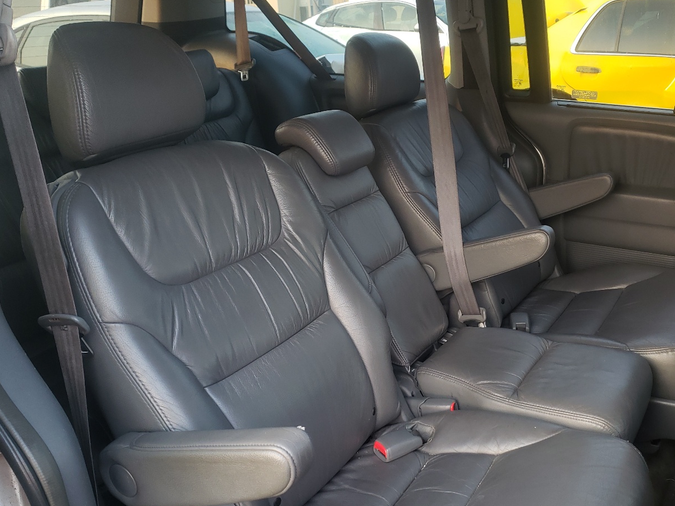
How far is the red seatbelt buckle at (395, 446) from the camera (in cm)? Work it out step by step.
Edges: (374, 453), (417, 433)
True size ≈ 8.4 cm
Apparent size = √((417 − 374)² + (453 − 433)²) = 47 px
Focal length ≈ 670 px
Depth = focal length × true size / apparent size = 670 × 8.4 / 47 = 119.7 cm
